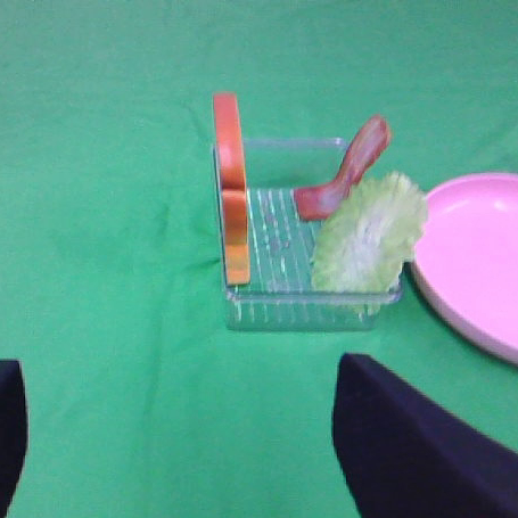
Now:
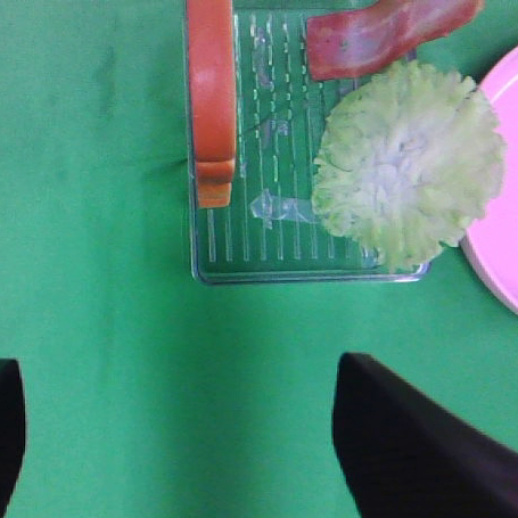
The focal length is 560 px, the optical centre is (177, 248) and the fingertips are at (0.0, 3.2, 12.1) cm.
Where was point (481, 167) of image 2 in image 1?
[414, 212]
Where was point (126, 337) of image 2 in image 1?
[172, 363]
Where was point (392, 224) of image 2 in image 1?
[371, 278]
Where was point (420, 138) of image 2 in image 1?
[375, 218]
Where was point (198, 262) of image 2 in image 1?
[228, 319]
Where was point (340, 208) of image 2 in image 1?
[334, 286]
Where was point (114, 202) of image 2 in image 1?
[165, 282]
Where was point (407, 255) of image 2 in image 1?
[384, 287]
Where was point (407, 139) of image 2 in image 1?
[368, 224]
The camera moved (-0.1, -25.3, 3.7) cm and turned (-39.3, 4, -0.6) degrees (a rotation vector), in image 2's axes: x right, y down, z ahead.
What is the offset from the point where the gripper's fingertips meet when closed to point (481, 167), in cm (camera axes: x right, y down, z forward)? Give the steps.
Same point in image 1: (414, 212)
Lens distortion: small
With the camera's turn undone = (414, 212) rotated by (39.3, -4, 0.6) degrees = (445, -260)
Shift in y = -260 - 167 = -427 px
Pixels from centre = -260 - 248 = -508 px
Depth = (focal length * move down - pixels from centre * move ahead) / shift = (560 * (-25.3) - (-508) * 3.7) / (-427) = (-14168 - (-1879.6)) / (-427) = -12288.4 / (-427) = 28.8 cm
Right of the camera ~ 15.4 cm
Down from the camera ~ -4.1 cm
Offset = (right, down, depth) - fingertips = (15.4, -4.1, 28.8) - (0.0, 3.2, 12.1) = (15.4, -7.3, 16.7) cm
Would the fingertips close on that exact spot? no
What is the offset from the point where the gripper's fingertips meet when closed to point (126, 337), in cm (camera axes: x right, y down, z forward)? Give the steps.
Same point in image 1: (172, 363)
Lens distortion: small
With the camera's turn undone = (172, 363) rotated by (39.3, -4, 0.6) degrees = (129, -47)
Shift in y = -47 - 337 = -384 px
Pixels from centre = -47 - 248 = -295 px
Depth = (focal length * move down - pixels from centre * move ahead) / shift = (560 * (-25.3) - (-295) * 3.7) / (-384) = (-14168 - (-1091.5)) / (-384) = -13076.5 / (-384) = 34.1 cm
Right of the camera = (x - centre x) * depth / focal length = (126 - 177) * 34.1 / 560 = -3.1 cm
Down from the camera = (y - centre y) * depth / focal length = (337 - 248) * 34.1 / 560 = 5.4 cm
Offset = (right, down, depth) - fingertips = (-3.1, 5.4, 34.1) - (0.0, 3.2, 12.1) = (-3.1, 2.2, 22.0) cm
Would the fingertips close on that exact spot? no
